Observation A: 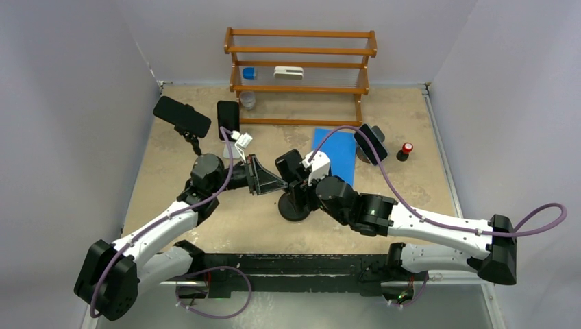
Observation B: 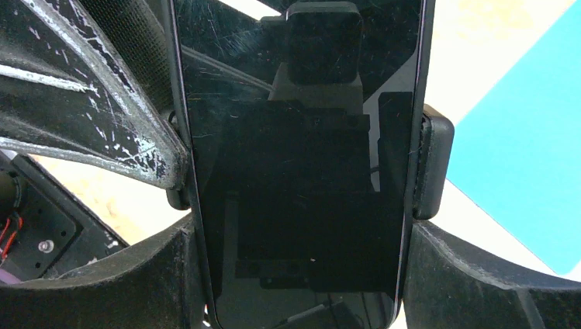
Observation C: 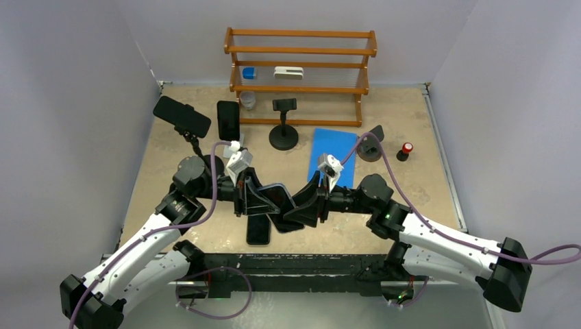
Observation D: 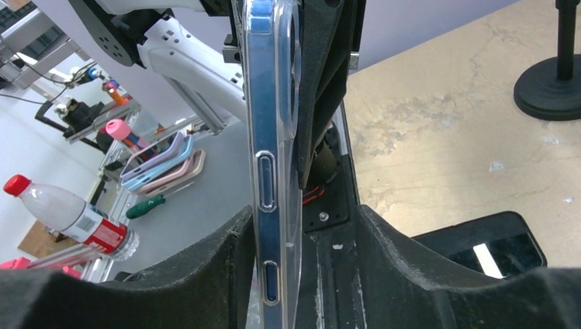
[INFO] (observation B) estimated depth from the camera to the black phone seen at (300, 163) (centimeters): 10
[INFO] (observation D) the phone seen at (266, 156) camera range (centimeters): 10
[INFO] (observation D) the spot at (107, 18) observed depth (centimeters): 42
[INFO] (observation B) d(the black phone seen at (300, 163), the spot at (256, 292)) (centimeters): 5
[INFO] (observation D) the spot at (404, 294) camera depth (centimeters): 7
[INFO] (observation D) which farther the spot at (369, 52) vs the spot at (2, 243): spot at (2, 243)
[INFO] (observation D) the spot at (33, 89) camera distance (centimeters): 129
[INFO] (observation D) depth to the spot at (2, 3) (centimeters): 262
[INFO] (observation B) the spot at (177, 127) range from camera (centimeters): 11
